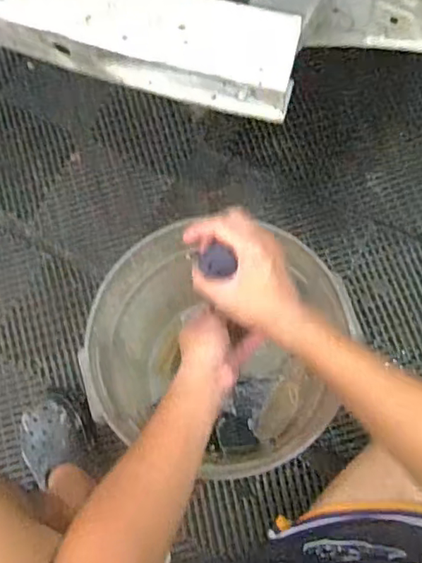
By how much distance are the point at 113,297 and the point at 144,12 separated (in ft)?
1.068

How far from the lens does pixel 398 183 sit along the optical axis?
100.3cm

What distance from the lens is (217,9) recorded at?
56.8 centimetres

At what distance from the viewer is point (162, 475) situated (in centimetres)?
47.3

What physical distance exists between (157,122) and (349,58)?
37.8 cm

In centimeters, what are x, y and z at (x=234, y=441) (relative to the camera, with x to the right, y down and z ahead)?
(3.6, 24.3, 81.4)

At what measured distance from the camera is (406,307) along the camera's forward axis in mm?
942

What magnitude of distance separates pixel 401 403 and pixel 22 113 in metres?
0.931

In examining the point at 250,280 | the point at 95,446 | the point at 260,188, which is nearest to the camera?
the point at 250,280

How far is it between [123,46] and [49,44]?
0.088 meters

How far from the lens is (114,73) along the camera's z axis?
24.45 inches

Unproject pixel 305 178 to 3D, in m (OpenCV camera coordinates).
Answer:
(0.174, -0.189, 1.015)

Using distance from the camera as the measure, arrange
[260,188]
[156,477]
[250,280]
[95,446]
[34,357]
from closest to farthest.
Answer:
[156,477]
[250,280]
[95,446]
[34,357]
[260,188]

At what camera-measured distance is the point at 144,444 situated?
495mm

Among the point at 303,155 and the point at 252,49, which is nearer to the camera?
the point at 252,49

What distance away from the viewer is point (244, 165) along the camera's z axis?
1040 millimetres

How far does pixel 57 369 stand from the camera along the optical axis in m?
0.931

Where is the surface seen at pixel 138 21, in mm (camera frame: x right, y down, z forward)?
(-74, -265, 575)

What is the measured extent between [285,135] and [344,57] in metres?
0.178

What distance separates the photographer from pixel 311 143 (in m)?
1.013

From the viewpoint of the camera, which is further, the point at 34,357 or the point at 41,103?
the point at 41,103

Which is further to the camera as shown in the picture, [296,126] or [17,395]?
[296,126]

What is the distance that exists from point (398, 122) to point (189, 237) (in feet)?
2.145
